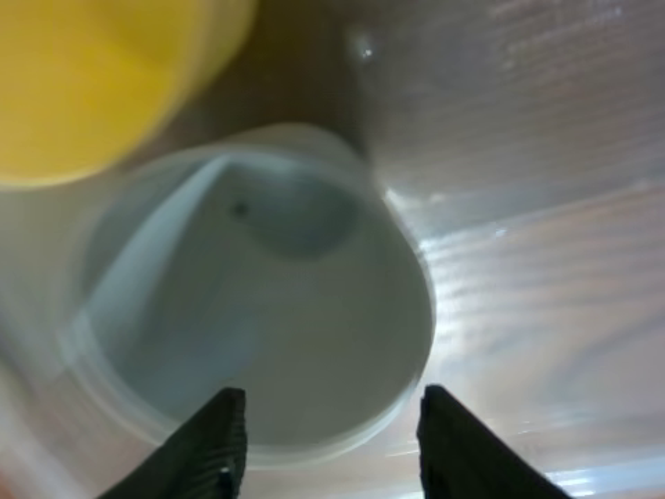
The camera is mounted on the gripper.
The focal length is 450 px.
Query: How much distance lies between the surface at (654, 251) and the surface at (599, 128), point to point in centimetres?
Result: 5.7 centimeters.
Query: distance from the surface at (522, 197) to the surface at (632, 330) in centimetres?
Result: 8.1 centimeters.
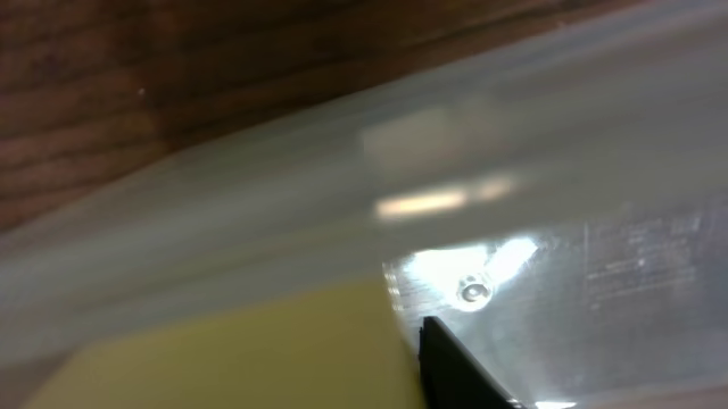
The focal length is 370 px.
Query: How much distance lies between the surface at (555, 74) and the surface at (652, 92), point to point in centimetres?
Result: 3.0 centimeters.
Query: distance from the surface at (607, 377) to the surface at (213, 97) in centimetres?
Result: 19.4 centimeters.
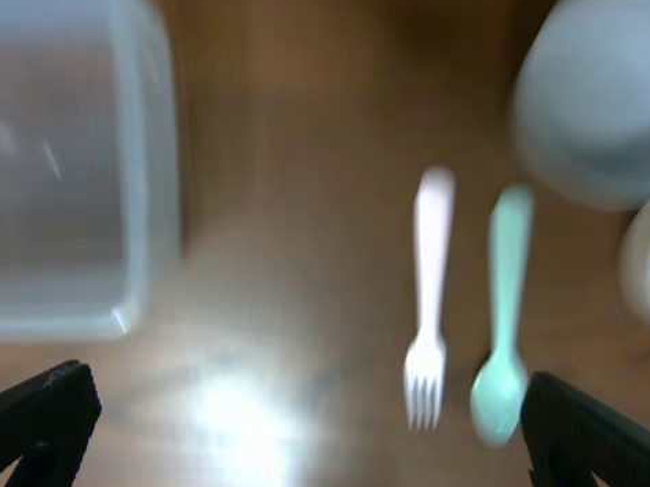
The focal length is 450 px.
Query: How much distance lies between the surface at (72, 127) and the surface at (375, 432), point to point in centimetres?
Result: 29.4 centimeters.
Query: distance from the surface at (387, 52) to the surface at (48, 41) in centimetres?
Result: 22.2 centimeters.
